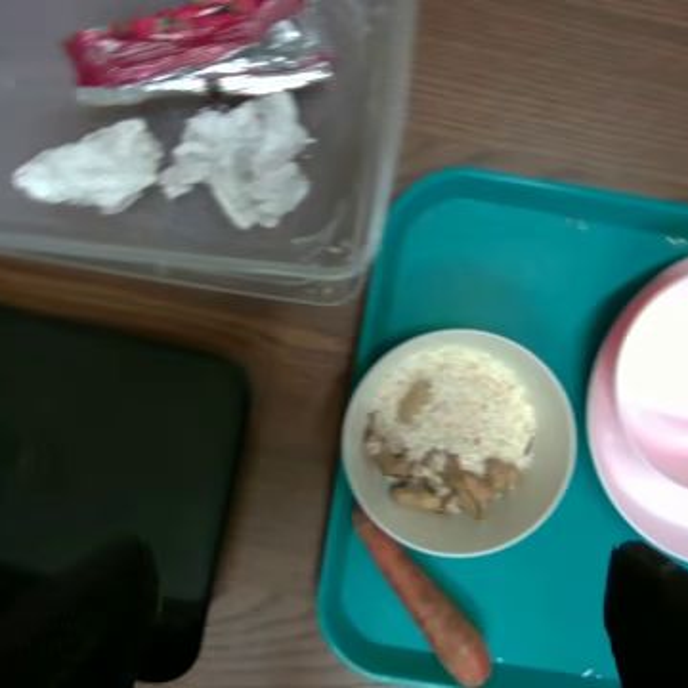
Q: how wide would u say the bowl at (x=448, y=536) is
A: 12.1 cm.
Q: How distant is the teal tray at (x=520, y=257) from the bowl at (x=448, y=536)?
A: 16.3 cm.
